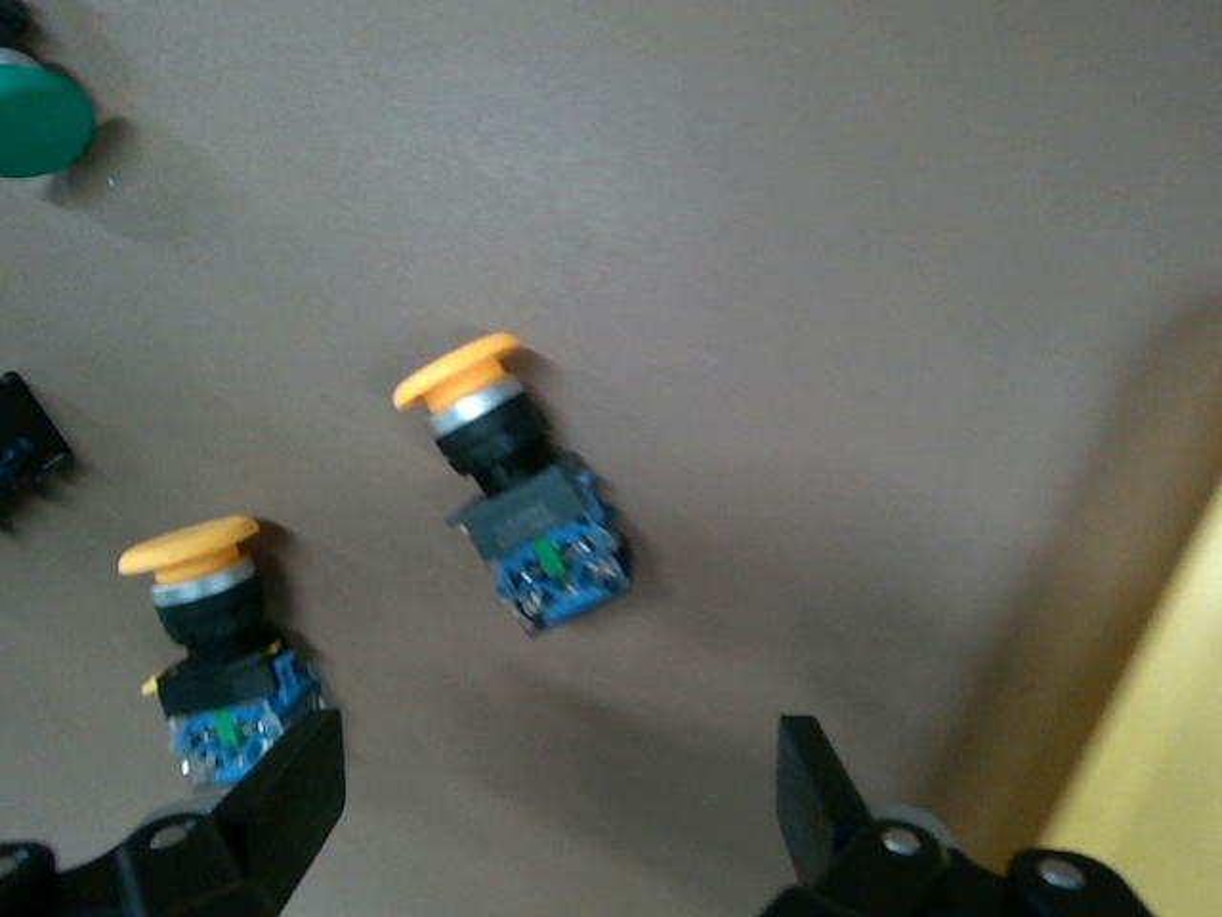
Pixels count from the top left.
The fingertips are 7.0 centimetres off the work surface.
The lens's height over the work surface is 22.3 centimetres.
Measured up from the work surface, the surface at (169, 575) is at 3.0 centimetres.
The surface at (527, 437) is 2.2 centimetres above the work surface.
